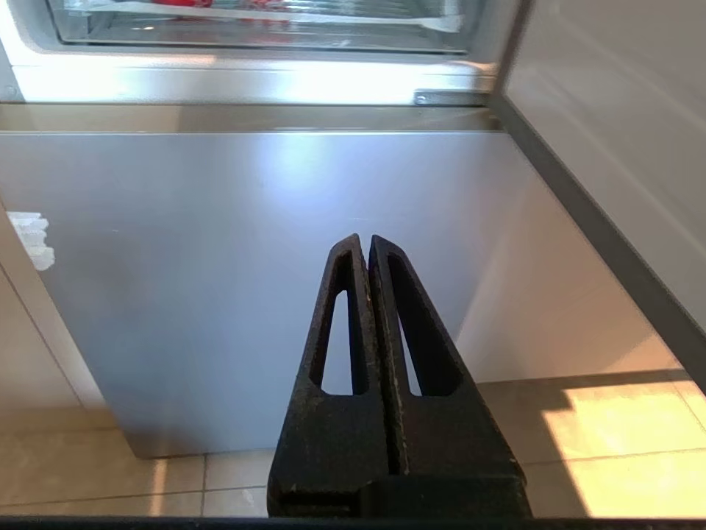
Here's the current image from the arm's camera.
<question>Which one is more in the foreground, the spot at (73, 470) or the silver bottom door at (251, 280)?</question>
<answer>silver bottom door at (251, 280)</answer>
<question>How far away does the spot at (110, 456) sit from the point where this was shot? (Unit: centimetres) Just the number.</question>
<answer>99.8</answer>
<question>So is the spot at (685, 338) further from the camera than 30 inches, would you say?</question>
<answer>No</answer>
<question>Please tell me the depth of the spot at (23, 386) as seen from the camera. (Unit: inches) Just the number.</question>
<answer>34.8</answer>
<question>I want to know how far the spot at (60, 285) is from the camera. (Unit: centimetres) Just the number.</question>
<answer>60.9</answer>
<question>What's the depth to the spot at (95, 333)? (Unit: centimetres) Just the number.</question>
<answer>68.6</answer>
